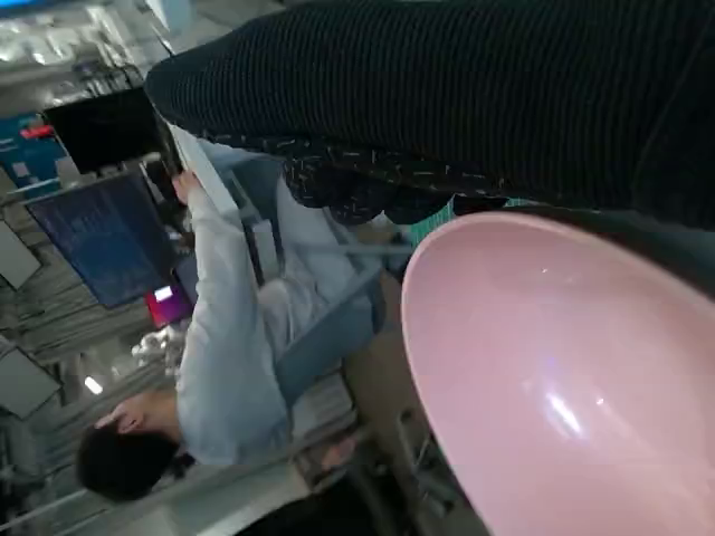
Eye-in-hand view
How much distance separates the camera from point 337,315?
(a) 224.7 cm (b) 113.5 cm
b
Tell me if point 644,514 is beyond 8 cm from the camera.
(a) No (b) Yes
b
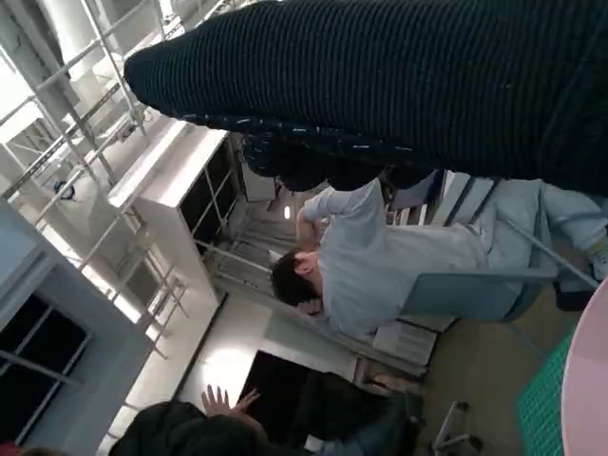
How much distance separates the camera from the glove near 400,85?
(a) 11.5 cm (b) 6.6 cm
b
Tell me if point 294,122 is beyond 4.7 cm from the camera.
(a) No (b) Yes
b
